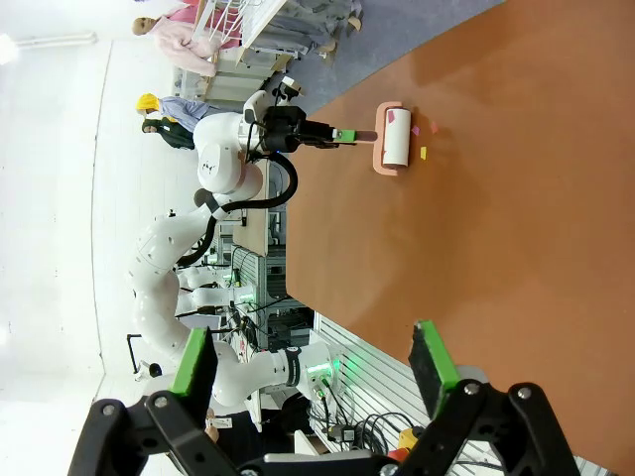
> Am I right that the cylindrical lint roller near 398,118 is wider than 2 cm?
yes
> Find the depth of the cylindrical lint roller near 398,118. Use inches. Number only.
24
